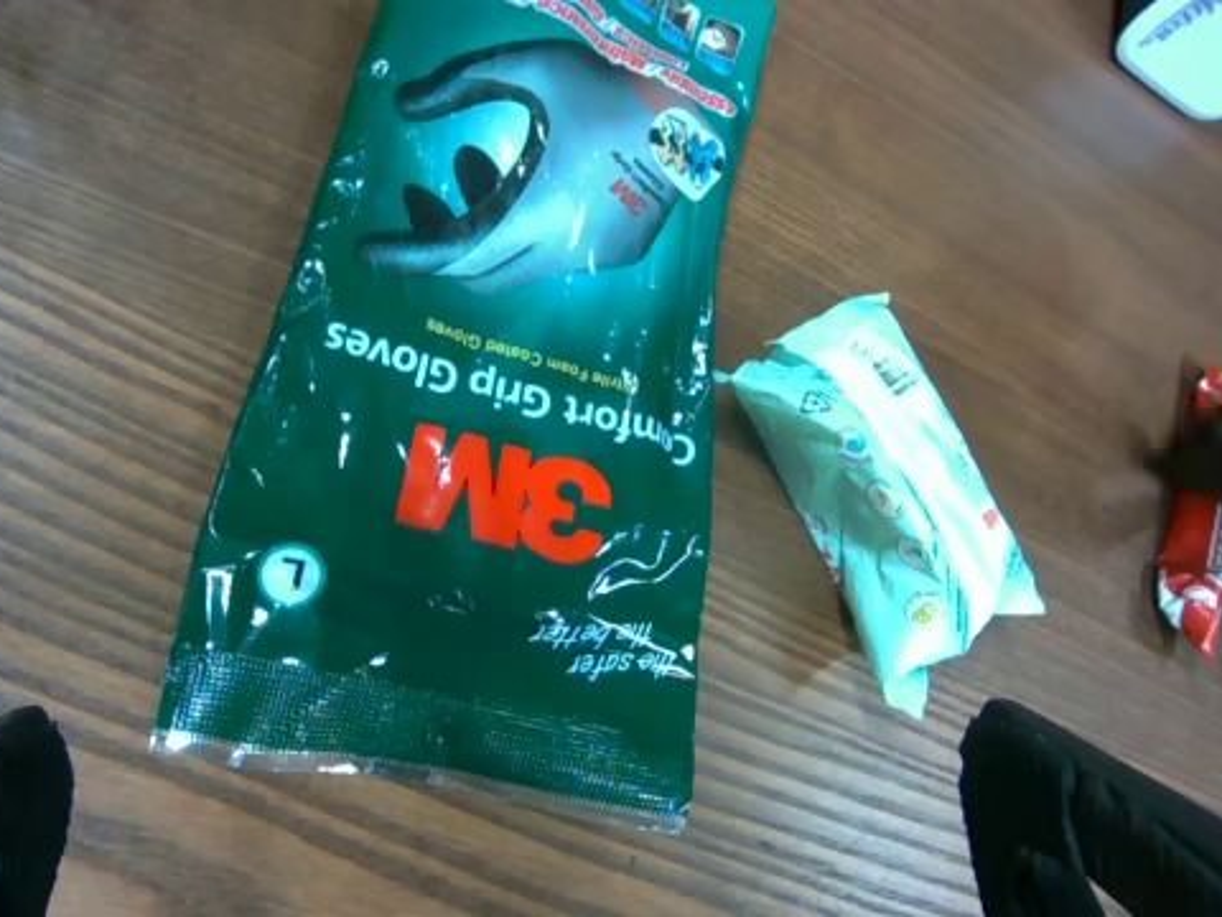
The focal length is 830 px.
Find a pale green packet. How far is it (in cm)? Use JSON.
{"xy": [841, 398], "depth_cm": 25.3}
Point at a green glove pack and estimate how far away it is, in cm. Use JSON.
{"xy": [439, 632], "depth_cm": 21.2}
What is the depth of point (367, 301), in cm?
22.6
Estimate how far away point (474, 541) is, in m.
0.220
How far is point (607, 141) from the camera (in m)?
0.263
